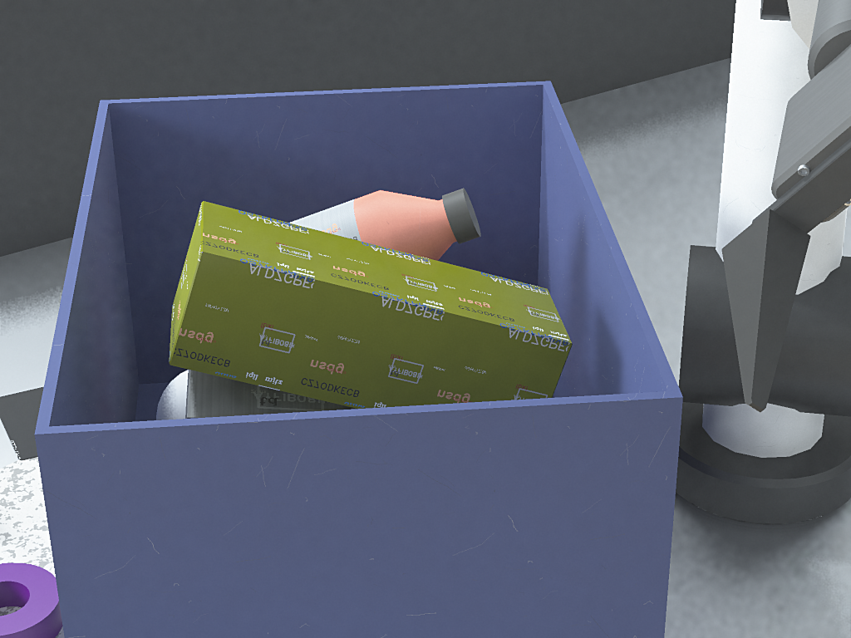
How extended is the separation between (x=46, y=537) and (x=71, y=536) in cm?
27.7

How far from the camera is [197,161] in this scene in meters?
1.142

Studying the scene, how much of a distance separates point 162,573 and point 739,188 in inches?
16.98

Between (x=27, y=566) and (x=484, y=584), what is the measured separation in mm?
318

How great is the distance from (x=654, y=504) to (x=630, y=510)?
1.2 centimetres

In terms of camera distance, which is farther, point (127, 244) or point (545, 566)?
point (127, 244)

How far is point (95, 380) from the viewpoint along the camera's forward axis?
0.963m

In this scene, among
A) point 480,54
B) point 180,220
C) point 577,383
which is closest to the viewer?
point 577,383

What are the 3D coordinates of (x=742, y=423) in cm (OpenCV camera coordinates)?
(20.0, 6.6, 107.2)

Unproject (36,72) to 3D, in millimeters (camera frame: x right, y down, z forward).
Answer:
(-310, -196, 1354)

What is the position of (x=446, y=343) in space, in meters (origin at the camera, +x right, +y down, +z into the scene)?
(0.011, 0.013, 0.891)

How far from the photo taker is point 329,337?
88.2 centimetres

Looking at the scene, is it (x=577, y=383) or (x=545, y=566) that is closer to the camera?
(x=545, y=566)

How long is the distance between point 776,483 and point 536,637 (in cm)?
26.2

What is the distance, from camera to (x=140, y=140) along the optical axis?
3.709 feet

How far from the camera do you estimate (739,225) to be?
3.394ft

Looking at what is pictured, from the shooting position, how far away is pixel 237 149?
114.0 cm

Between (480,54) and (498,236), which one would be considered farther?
(480,54)

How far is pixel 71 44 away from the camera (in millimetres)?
1361

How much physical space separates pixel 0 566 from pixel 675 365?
507 mm

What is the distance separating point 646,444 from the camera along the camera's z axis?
80.8 cm

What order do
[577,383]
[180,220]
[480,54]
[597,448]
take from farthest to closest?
[480,54] → [180,220] → [577,383] → [597,448]

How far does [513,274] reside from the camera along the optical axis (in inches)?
47.50
